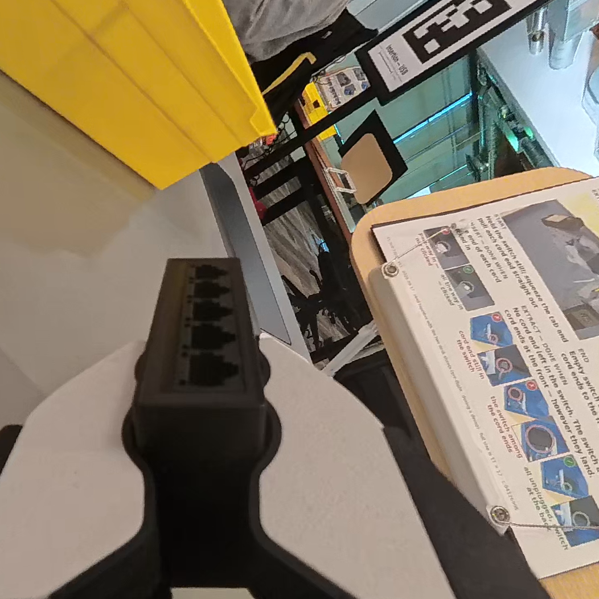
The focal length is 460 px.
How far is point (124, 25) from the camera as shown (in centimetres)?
25.9

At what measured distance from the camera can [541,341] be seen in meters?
0.40

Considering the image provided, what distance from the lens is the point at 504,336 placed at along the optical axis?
393 millimetres

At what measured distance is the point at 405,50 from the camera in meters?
1.09

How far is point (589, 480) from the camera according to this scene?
348mm

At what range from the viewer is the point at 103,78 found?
28.0 centimetres

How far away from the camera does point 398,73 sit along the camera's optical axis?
3.476 feet

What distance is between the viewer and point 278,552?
0.210 ft

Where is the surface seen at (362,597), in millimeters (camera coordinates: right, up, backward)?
(8, -41, -60)

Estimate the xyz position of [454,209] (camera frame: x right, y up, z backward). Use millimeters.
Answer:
(125, 70, -456)

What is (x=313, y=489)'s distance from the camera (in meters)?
0.08
